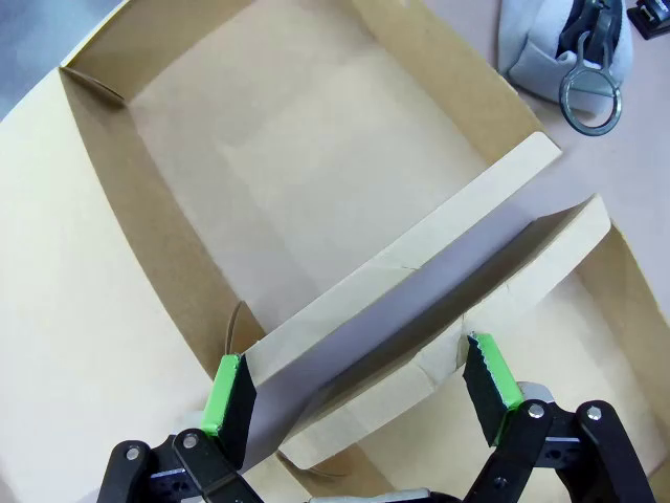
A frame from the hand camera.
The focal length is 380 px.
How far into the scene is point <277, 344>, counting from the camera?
~0.154 m
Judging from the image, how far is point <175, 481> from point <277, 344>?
~0.076 m
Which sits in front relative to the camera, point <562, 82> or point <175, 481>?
Point <175, 481>
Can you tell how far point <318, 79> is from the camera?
~0.252 m
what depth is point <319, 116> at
~0.251 m
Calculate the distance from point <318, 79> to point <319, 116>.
~0.030 m
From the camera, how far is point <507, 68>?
~0.227 m
